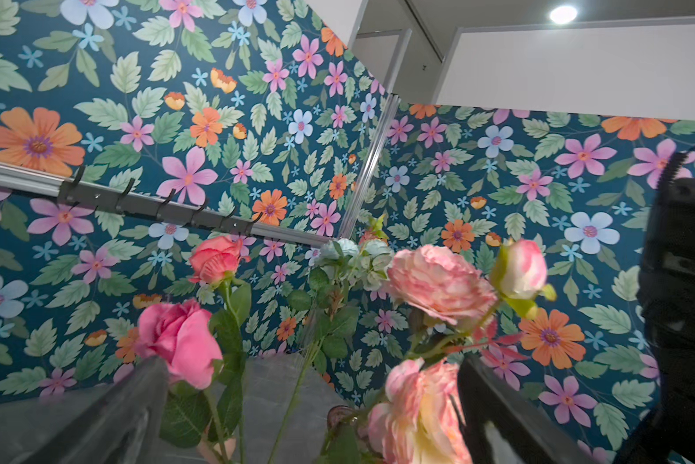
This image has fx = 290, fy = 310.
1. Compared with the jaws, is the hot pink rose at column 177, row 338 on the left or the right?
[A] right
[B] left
B
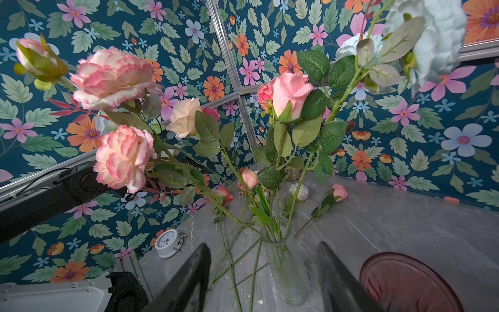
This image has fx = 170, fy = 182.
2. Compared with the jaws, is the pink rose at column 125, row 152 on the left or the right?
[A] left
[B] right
A
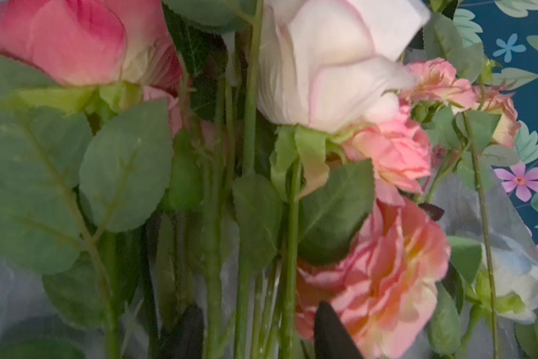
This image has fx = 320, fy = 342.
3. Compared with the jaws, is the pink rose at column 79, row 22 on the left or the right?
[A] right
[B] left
B
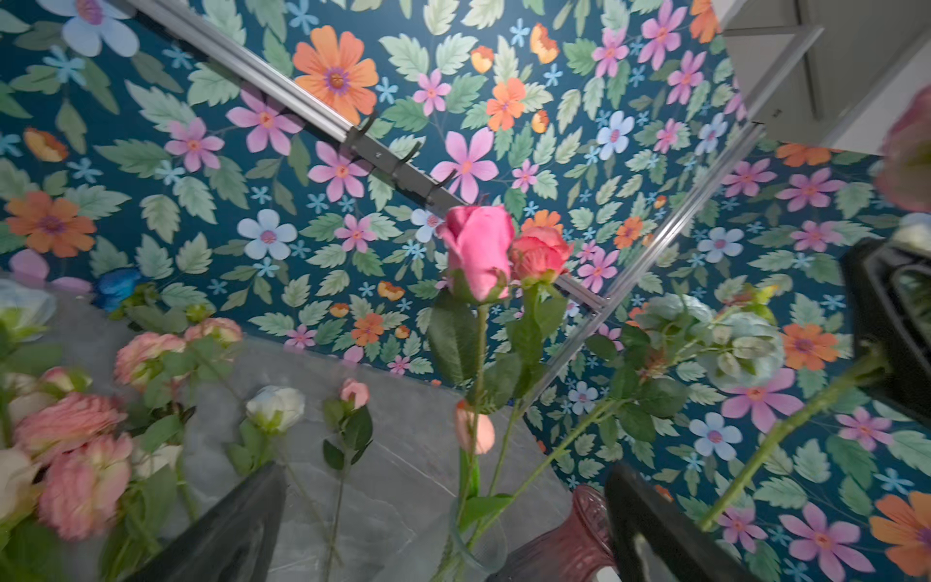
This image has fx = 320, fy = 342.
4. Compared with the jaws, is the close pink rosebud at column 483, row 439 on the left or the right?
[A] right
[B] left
A
